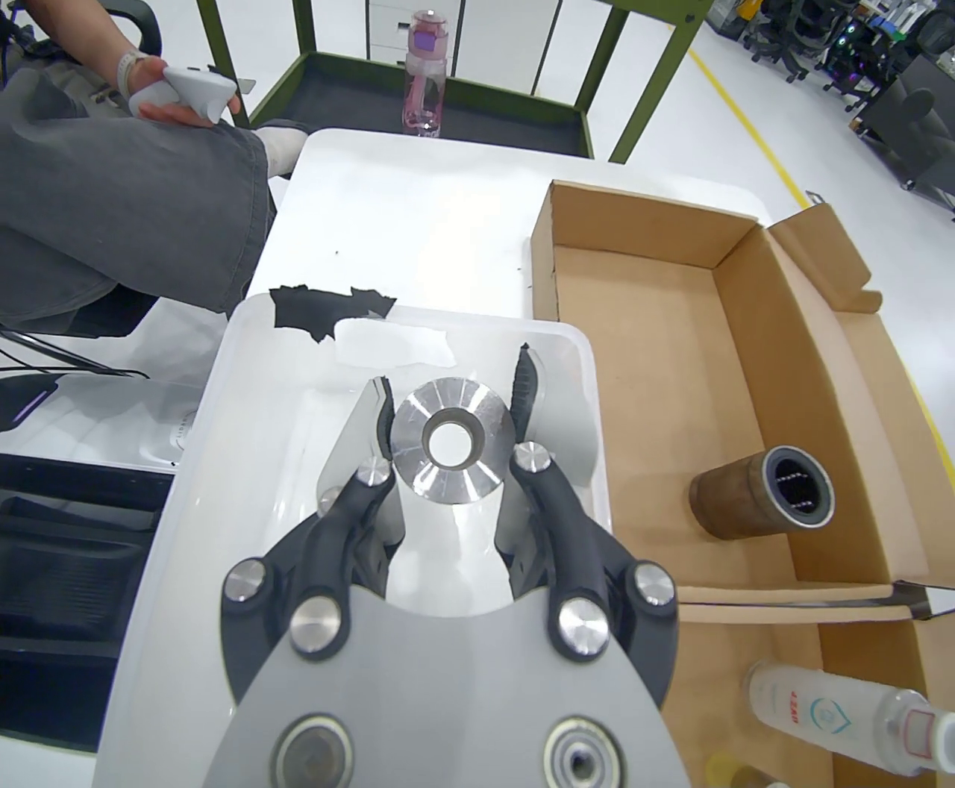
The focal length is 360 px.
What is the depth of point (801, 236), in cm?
33.1
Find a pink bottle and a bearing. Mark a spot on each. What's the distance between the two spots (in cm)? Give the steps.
Pink bottle: pixel (421, 67), depth ≈ 59.7 cm
Bearing: pixel (762, 494), depth ≈ 20.4 cm
Gap in the image plane ≈ 66.4 cm
Depth gap = 59.7 − 20.4 = 39.3 cm
Straight-line distance = √(gap in the image plane² + depth gap²) = √(66.4² + 39.3²) = 77.2 cm
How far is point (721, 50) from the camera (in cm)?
263.6
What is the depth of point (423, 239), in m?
0.357
